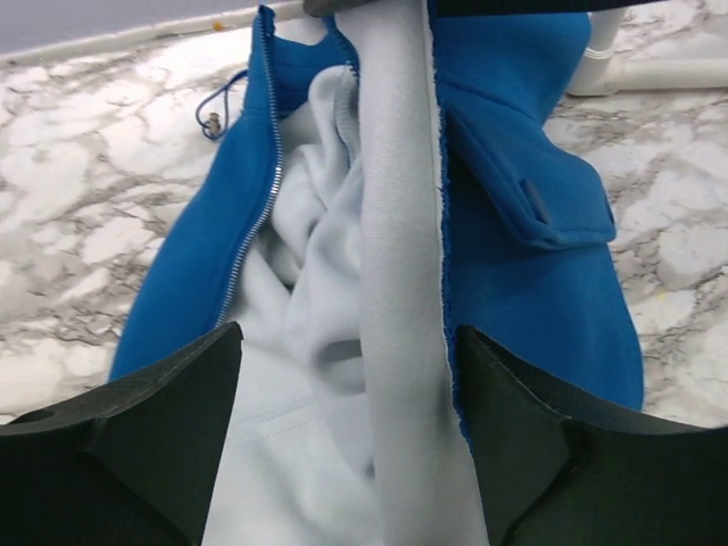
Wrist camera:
The spot at pixel <49, 191> appears at a camera distance of 0.391 metres.
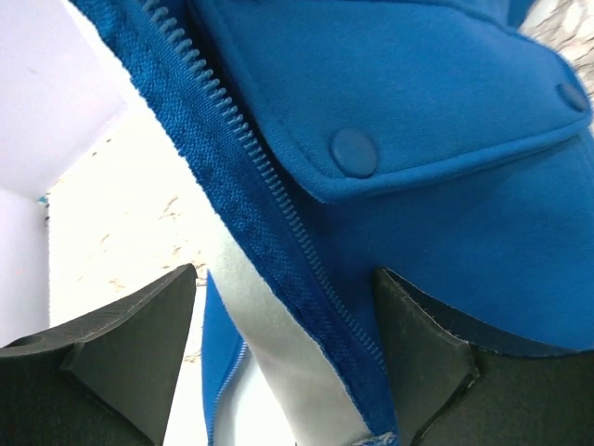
The spot at pixel <157, 67> appears at a camera distance of 0.081 metres.
